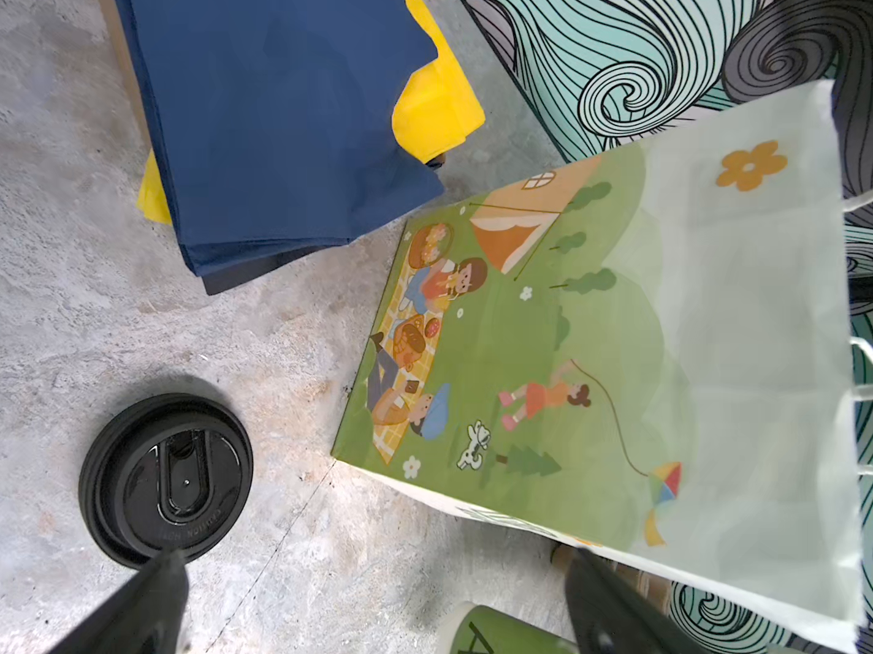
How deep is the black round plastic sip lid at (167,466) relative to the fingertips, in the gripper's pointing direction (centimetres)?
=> approximately 10.5 cm
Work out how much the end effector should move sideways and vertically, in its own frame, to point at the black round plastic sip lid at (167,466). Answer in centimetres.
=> 10.9 cm to the left, 7.1 cm down
